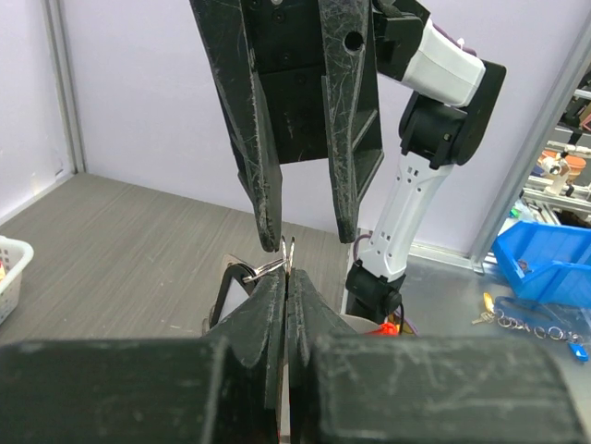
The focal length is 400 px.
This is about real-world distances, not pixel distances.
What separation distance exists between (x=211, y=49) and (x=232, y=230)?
0.75 meters

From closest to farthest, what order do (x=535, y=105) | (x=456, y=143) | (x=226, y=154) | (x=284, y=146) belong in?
1. (x=284, y=146)
2. (x=456, y=143)
3. (x=535, y=105)
4. (x=226, y=154)

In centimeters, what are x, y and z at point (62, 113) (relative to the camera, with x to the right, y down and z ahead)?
(-55.5, -25.8, 93.8)

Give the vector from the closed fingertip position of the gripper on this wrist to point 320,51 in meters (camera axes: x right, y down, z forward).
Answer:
(0.016, -0.098, 0.037)

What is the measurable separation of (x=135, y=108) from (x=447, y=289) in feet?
2.65

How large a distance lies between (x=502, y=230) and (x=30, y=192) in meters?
1.12

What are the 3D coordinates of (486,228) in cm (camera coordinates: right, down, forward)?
(43.0, 1.4, 90.3)

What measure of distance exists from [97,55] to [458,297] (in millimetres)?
938

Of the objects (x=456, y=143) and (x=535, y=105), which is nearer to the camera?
(x=456, y=143)

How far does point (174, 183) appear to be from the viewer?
1006 mm

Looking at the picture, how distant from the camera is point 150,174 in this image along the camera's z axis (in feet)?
3.29

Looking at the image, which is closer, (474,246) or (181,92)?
(181,92)

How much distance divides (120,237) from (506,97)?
81.8 centimetres

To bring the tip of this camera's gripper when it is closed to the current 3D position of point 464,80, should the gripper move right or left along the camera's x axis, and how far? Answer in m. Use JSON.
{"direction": "right", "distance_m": 0.191}

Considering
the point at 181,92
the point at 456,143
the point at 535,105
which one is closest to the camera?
the point at 456,143

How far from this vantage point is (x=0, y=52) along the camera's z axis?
743 millimetres

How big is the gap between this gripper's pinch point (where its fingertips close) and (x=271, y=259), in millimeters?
702

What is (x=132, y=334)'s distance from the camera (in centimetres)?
63.6

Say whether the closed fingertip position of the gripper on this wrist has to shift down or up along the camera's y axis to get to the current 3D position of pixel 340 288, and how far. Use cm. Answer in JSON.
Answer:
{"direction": "down", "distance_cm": 11.5}

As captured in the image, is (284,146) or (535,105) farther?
(535,105)

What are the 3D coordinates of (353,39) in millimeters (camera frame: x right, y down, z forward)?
(24, -75, 164)

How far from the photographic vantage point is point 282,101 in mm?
201

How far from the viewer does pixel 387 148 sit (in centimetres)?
85.6

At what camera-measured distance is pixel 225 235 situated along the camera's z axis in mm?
887

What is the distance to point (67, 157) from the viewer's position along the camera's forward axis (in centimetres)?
99.6

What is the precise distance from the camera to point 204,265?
2.603 feet

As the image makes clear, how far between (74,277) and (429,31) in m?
0.69
